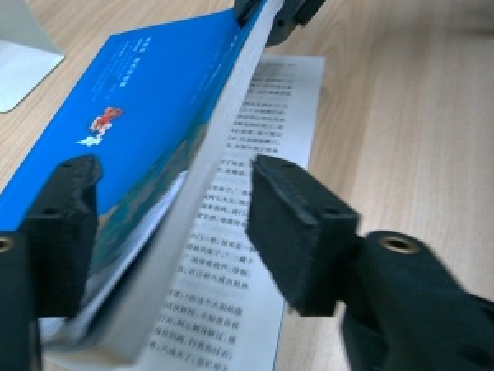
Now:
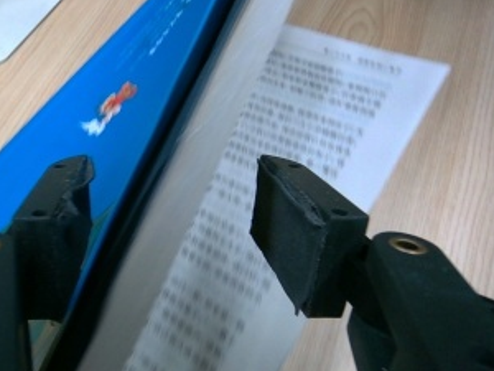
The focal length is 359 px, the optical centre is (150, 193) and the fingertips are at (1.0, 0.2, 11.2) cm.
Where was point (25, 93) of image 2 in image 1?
[30, 139]
